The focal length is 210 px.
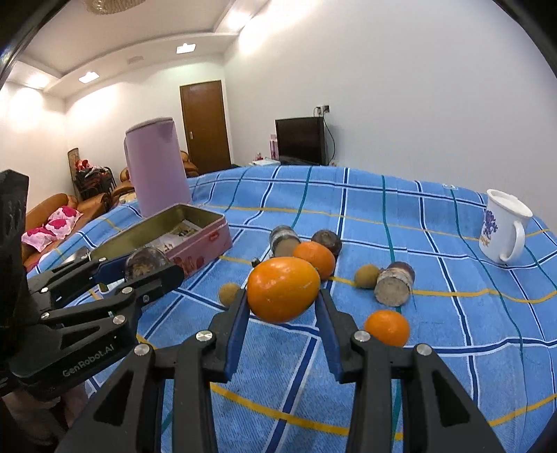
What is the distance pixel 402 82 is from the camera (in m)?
0.924

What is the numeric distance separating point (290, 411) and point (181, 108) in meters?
4.683

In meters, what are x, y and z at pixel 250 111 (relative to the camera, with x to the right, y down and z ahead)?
(-0.485, -2.033, 2.916)

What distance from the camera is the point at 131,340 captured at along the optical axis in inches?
3.04

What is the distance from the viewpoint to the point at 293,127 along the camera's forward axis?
1900 mm

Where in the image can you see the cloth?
(470, 314)

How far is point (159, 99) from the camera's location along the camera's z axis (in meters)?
3.018

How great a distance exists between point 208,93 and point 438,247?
15.472ft

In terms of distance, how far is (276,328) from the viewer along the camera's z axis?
7.12 inches

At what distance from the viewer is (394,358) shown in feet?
0.208

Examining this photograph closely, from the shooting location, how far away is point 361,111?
1329mm

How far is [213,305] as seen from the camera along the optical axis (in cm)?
21.1

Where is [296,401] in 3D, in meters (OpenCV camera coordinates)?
(0.011, 0.114, 0.119)

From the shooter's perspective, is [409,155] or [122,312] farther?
[409,155]

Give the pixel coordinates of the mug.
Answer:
(501, 227)

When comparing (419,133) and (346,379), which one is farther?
(419,133)

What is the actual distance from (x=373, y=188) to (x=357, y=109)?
1.389 metres

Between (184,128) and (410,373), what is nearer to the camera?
(410,373)

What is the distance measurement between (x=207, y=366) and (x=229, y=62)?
4579 mm
